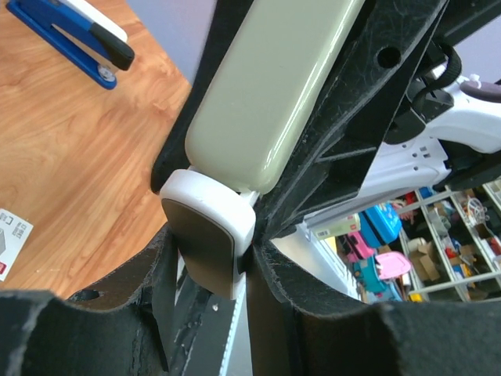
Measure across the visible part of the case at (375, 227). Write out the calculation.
Actual size ≈ 35.0 cm
Opposite edges: (361, 234), (398, 216)
Size in pixels = sqrt((398 - 361)^2 + (234 - 216)^2) = 41 px
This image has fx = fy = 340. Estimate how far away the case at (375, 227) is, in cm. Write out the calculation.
Distance from the camera = focal length * actual size / size in pixels = 340 * 35.0 / 41 = 290.2 cm
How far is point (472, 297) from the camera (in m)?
3.49
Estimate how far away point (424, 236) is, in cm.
430.4
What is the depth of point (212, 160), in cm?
9.8
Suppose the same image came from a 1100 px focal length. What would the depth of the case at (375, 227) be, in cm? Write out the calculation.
Distance from the camera = focal length * actual size / size in pixels = 1100 * 35.0 / 41 = 939.0 cm
